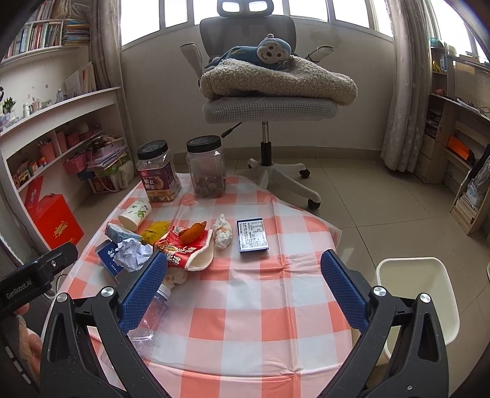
Taking depth into account, the wadded tissue near (223,233) and the counter near (276,306) are 179 millimetres apart.
Between the counter near (276,306) and the wadded tissue near (223,233), the one closer to the camera is the counter.
The dark blue box near (253,236) has a width of 56 millimetres.
